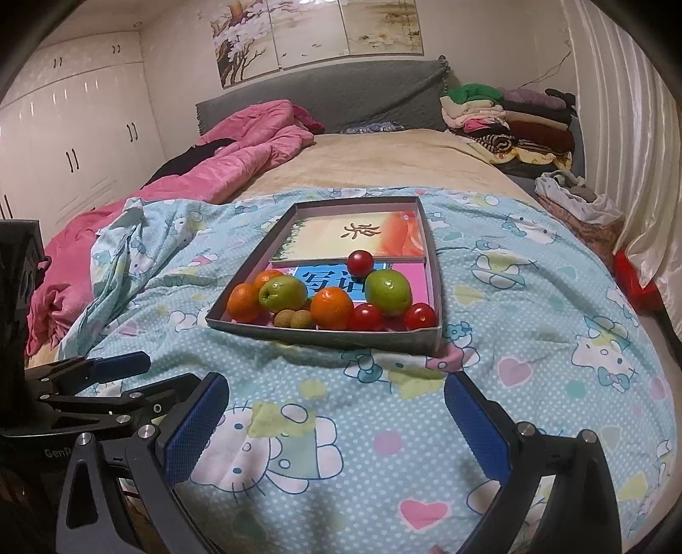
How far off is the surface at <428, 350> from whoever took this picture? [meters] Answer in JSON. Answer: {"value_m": 0.203}
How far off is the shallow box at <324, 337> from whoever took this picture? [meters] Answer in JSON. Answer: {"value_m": 0.214}
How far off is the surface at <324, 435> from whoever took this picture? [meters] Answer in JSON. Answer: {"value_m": 0.182}
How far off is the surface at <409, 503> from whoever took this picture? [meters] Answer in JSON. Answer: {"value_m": 0.127}
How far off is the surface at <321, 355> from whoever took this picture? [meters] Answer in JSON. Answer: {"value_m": 0.220}
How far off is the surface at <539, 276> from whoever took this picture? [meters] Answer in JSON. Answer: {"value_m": 0.244}
